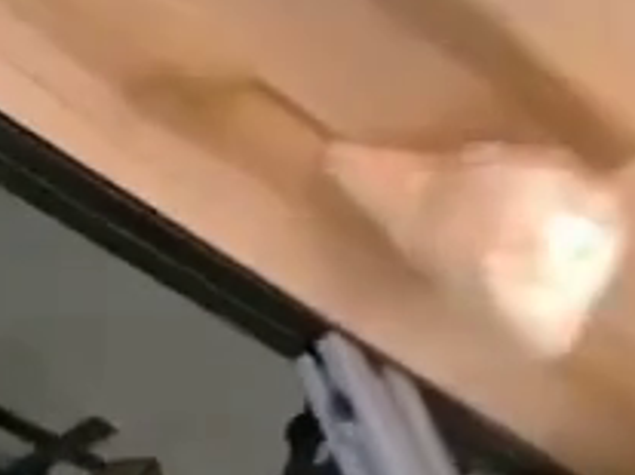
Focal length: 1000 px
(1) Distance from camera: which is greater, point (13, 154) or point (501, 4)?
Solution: point (13, 154)
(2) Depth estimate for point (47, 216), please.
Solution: 27.2 centimetres
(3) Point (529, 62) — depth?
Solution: 20.6 centimetres
